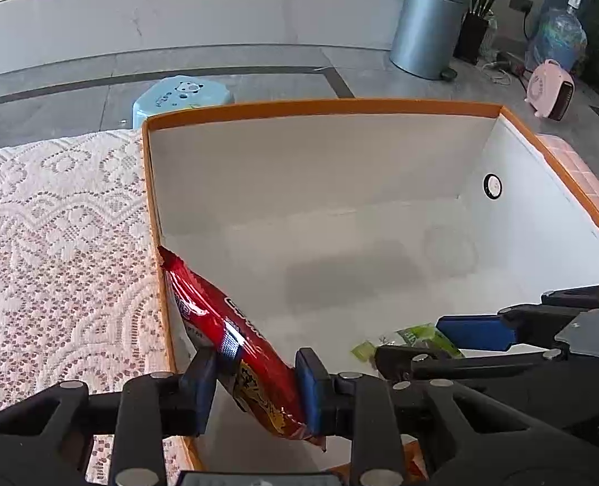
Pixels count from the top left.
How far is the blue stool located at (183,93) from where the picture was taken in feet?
About 3.1 feet.
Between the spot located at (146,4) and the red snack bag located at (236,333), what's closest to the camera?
It looks like the red snack bag is nearer.
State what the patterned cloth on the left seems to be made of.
It seems to be made of lace fabric.
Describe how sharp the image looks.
The image is somewhat soft, with fine details smudged, though the main objects are still clear.
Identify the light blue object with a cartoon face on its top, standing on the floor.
It looks like a small children's stool.
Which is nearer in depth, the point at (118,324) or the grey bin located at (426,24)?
The closer one is the point at (118,324).
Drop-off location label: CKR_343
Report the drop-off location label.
The drop-off location label is CKR_343.
